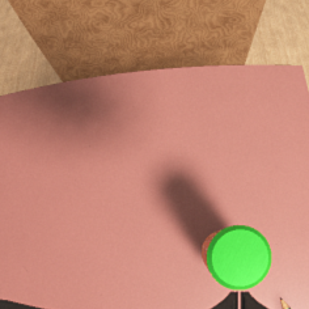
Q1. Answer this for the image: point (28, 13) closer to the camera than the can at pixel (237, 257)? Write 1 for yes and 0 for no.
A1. 0

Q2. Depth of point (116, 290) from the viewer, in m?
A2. 0.342 m

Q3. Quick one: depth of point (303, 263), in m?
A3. 0.321 m

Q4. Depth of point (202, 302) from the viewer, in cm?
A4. 32.5 cm

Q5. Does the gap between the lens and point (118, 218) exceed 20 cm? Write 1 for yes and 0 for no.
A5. 1

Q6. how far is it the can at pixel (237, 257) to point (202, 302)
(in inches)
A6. 5.9 in

